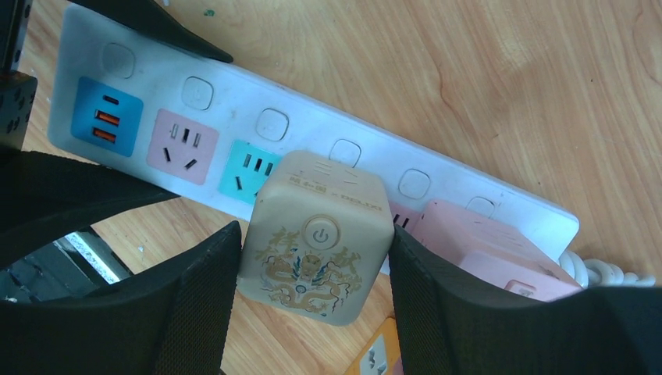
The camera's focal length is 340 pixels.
I'd like to know which is nearer the camera: pixel (126, 230) or pixel (225, 74).

Pixel (225, 74)

depth of pixel (51, 177)

Approximately 0.156 meters

Say the depth of pixel (315, 147).

Approximately 0.179 meters

What's the distance to pixel (33, 80) from the camera position?

Approximately 0.155 meters

